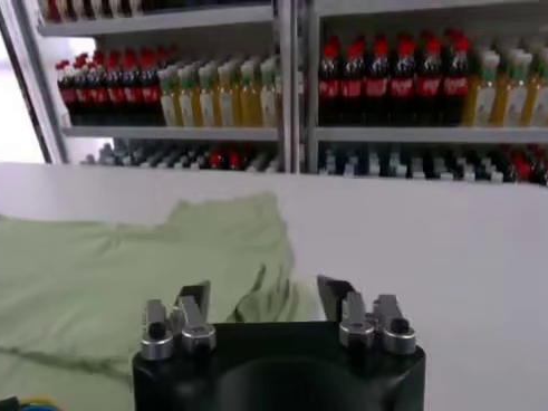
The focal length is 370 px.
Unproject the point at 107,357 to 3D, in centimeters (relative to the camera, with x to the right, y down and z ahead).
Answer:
(-15.4, 14.1, 32.8)

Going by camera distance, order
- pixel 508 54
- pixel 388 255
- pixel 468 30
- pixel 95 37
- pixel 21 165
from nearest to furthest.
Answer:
pixel 388 255
pixel 21 165
pixel 508 54
pixel 468 30
pixel 95 37

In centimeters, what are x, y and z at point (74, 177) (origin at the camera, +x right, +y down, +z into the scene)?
(-42.0, -6.0, 74.6)

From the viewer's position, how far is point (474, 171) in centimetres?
118.5

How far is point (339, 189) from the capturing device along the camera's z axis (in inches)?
24.58

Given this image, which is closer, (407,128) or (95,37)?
(407,128)

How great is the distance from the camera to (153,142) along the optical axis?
1.571m

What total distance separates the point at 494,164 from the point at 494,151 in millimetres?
79

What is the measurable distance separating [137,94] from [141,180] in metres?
0.702

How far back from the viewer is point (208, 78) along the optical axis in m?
1.207

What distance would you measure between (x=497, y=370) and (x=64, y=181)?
766 mm

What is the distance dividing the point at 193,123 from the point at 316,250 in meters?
0.935

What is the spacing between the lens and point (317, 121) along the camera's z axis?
117.2cm

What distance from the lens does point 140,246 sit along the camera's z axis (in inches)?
19.69

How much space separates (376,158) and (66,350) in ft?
3.612

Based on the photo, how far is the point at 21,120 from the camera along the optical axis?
7.293 feet

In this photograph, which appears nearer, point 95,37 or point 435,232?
point 435,232

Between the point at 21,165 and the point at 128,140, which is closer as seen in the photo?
the point at 21,165

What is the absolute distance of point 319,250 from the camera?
1.561ft

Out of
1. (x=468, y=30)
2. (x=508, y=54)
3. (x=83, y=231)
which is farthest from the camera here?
(x=468, y=30)

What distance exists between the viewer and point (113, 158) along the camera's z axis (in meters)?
1.424

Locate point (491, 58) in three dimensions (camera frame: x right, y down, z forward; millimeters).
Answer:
(582, -393, 1000)

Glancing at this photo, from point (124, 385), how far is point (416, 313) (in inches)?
11.25
